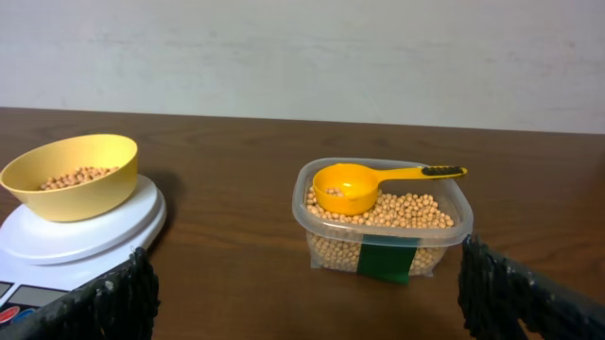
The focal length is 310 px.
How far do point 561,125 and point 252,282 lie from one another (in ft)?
2.09

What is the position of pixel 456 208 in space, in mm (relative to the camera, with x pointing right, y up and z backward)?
(145, -37, -282)

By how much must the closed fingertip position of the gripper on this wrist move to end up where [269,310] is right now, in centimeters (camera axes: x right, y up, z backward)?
(-2.5, -8.7, -16.9)

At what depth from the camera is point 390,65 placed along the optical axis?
543 mm

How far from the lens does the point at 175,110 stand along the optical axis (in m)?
0.63

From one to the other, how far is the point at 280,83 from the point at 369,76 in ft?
0.54

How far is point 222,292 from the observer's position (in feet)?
0.91

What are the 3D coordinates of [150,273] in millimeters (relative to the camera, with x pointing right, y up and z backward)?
(-46, -33, -95)

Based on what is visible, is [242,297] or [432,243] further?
[242,297]

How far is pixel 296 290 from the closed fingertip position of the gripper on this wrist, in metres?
0.20

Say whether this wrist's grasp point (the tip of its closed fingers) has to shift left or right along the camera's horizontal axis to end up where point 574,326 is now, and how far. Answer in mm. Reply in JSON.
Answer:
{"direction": "right", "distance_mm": 51}

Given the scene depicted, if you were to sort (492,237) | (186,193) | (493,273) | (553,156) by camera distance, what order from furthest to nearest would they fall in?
(553,156), (186,193), (492,237), (493,273)

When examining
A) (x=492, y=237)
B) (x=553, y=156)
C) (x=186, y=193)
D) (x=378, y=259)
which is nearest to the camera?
(x=378, y=259)

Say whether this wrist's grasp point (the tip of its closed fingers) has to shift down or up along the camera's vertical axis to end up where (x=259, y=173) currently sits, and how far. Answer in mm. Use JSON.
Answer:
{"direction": "up", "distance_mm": 28}

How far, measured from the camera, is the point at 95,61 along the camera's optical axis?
587mm

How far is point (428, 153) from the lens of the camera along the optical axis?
1.647 feet

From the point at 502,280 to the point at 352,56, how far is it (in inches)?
20.52

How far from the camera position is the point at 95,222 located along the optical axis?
0.30 m

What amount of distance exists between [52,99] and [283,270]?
2.156 feet

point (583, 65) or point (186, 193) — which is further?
point (583, 65)

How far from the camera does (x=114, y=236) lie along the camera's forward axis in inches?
11.13

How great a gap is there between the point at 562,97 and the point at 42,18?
953 millimetres

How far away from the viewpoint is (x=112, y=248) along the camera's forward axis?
0.935 feet

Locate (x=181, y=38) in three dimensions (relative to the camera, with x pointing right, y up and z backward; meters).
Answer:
(-0.212, 0.235, -0.550)

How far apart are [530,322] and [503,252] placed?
0.31m

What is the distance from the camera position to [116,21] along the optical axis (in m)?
0.54

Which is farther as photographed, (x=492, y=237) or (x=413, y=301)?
(x=492, y=237)
